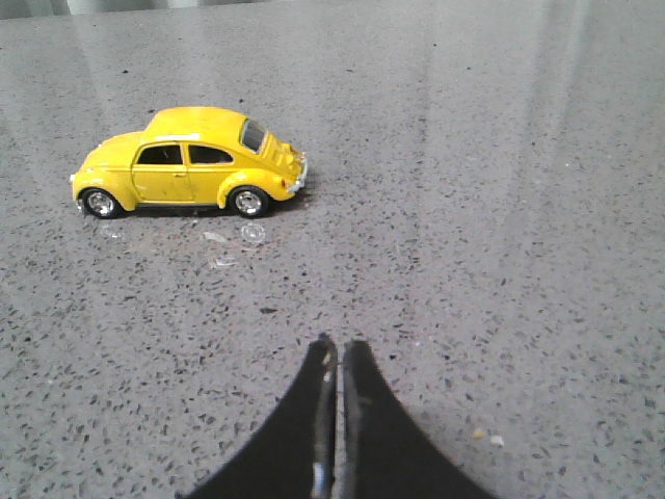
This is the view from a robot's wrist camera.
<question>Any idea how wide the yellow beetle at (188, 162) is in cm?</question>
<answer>4.7 cm</answer>
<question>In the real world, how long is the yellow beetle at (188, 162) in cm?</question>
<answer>10.5 cm</answer>
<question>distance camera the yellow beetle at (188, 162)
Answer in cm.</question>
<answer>22.8 cm</answer>
